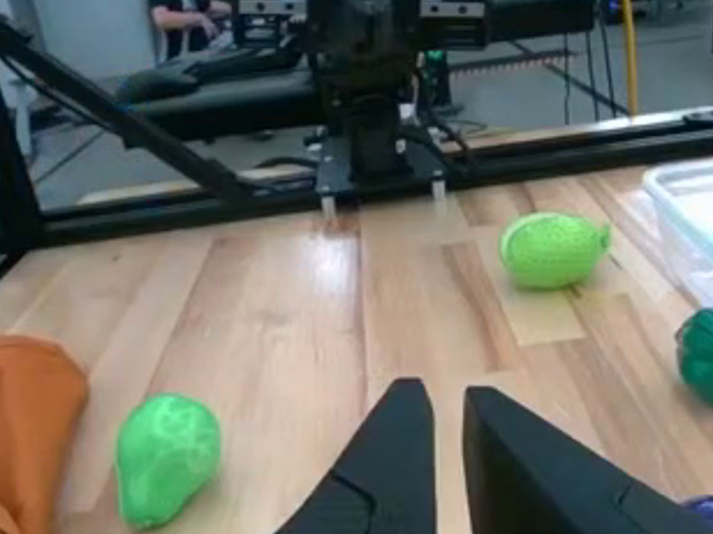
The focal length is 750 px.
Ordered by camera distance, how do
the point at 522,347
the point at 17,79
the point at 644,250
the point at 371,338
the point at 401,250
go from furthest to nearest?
the point at 17,79 → the point at 401,250 → the point at 644,250 → the point at 371,338 → the point at 522,347

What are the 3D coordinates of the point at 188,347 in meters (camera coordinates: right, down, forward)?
(-0.115, 0.056, 0.516)

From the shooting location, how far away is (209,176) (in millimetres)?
745

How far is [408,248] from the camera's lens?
0.62 meters

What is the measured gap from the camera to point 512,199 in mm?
698

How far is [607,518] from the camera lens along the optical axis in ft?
0.22

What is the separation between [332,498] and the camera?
0.07 metres

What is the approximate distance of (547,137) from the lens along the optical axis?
806 mm

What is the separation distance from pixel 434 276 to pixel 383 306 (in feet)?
0.18

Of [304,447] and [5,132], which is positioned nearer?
[304,447]

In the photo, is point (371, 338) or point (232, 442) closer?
point (232, 442)

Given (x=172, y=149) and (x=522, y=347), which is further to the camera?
(x=172, y=149)

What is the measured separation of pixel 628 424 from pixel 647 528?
13.11 inches

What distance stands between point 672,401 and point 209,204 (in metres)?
0.50

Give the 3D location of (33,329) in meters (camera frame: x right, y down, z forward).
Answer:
(-0.250, 0.049, 0.582)

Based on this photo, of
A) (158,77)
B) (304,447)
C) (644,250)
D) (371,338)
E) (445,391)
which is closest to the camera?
(304,447)

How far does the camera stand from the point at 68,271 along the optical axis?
0.69 metres

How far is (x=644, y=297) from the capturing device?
0.49 m

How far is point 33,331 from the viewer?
1.894 ft

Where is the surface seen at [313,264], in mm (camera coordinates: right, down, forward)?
(-35, -1, 620)

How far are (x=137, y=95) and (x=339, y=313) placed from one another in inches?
27.20

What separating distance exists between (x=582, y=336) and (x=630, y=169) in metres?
0.33

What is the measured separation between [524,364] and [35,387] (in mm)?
279
